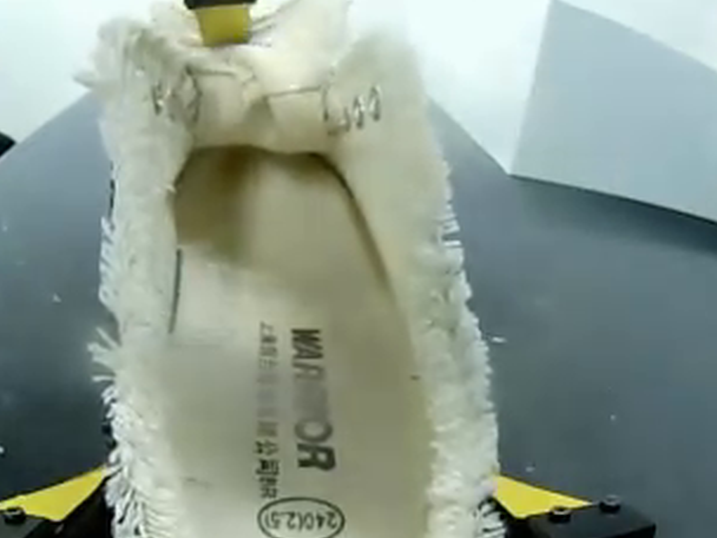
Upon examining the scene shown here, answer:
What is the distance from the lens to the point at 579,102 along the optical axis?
344 millimetres

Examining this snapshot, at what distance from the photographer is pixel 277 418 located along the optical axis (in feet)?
0.377

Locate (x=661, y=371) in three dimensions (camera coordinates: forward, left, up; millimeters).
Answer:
(194, -140, -43)

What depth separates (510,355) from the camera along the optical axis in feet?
0.613

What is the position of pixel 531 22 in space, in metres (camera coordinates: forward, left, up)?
(0.326, -0.134, 0.184)

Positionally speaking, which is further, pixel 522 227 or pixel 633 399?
pixel 522 227

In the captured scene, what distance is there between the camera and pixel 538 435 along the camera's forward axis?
0.153 meters

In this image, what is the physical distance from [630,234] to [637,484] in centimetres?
23.2

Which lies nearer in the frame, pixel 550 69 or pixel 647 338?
pixel 647 338

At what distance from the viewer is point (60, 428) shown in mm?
119

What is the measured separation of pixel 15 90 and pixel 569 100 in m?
1.629

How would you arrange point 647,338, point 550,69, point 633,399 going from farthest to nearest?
point 550,69 > point 647,338 > point 633,399

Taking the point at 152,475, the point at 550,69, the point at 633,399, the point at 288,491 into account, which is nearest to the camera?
the point at 152,475

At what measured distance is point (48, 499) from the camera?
0.076 m

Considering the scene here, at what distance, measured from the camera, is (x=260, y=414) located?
116mm

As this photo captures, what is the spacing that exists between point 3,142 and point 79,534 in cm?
131.6

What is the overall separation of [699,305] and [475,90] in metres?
0.275

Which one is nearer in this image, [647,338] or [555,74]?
[647,338]

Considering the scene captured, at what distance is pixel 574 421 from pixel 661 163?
32.8cm

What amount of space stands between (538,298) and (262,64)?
0.158 meters

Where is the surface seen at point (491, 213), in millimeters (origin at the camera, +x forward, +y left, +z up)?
(299, -82, 35)

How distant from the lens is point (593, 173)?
37.9cm

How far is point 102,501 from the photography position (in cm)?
8.4
